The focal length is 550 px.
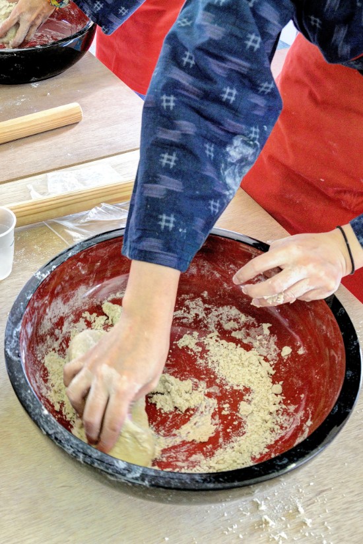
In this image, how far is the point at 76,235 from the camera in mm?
1074

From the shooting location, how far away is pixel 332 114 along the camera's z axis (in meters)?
1.10

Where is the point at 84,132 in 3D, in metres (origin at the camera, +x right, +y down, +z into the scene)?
(-0.23, -0.33, 1.32)

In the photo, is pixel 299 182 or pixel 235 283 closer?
pixel 235 283

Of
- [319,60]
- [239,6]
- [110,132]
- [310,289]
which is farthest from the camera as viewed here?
[110,132]

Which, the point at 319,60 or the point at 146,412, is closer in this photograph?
the point at 146,412

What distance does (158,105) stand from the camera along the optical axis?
0.70 metres

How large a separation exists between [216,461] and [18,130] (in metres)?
0.87

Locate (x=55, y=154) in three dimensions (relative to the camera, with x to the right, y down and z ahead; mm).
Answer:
(-286, -268, 1248)

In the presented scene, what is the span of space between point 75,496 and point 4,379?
216 mm

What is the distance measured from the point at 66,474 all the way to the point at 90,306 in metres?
0.30

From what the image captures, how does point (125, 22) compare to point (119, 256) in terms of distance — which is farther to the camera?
point (125, 22)

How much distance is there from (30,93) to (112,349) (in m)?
0.99

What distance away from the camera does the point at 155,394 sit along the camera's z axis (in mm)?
848

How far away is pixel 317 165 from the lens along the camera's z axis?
3.79 feet

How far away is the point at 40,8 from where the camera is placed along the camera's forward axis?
4.68ft

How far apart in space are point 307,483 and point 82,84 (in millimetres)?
1177

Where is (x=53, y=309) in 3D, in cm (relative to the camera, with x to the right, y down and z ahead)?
(-20, 6, 87)

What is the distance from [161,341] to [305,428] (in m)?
0.26

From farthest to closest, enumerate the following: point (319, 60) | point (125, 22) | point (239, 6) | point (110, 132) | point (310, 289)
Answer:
point (125, 22)
point (110, 132)
point (319, 60)
point (310, 289)
point (239, 6)

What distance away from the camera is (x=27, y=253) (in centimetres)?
103

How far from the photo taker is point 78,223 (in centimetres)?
110

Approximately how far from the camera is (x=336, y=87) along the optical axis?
42.3 inches
